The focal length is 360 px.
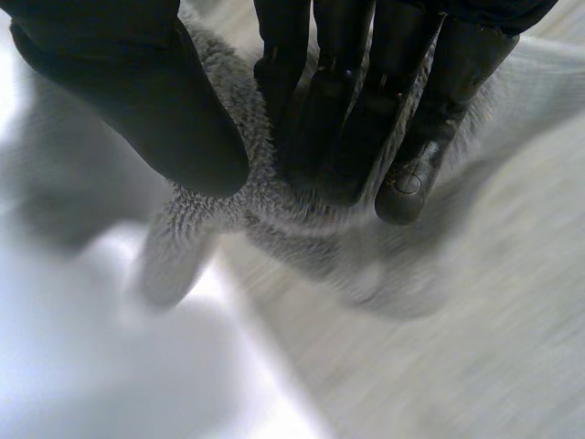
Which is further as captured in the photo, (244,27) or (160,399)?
(244,27)

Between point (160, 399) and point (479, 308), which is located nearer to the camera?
point (160, 399)

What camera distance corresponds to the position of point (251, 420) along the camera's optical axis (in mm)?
426

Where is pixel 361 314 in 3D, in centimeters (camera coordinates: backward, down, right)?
(-58.3, 15.8, 11.7)

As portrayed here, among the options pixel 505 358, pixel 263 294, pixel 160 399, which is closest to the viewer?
pixel 160 399

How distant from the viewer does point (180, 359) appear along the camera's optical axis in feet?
1.33

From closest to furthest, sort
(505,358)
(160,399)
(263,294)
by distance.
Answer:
(160,399) → (505,358) → (263,294)

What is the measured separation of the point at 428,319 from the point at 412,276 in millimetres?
67

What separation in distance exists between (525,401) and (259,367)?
364 mm

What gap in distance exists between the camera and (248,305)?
621mm

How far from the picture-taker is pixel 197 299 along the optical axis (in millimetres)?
511

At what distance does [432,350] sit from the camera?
0.53 m

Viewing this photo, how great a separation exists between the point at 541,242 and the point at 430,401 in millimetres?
277

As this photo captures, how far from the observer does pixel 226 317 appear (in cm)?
53.6

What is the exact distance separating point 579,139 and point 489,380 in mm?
361

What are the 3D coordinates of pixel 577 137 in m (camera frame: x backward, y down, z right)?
(-0.504, -0.111, 0.407)

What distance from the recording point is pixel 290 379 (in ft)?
1.84

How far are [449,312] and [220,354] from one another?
336 millimetres

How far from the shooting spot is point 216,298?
1.806 feet

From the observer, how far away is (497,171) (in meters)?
0.54

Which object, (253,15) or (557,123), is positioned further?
(253,15)

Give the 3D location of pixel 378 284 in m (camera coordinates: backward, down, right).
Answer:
(-0.579, 0.110, 0.144)

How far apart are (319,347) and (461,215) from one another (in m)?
0.31
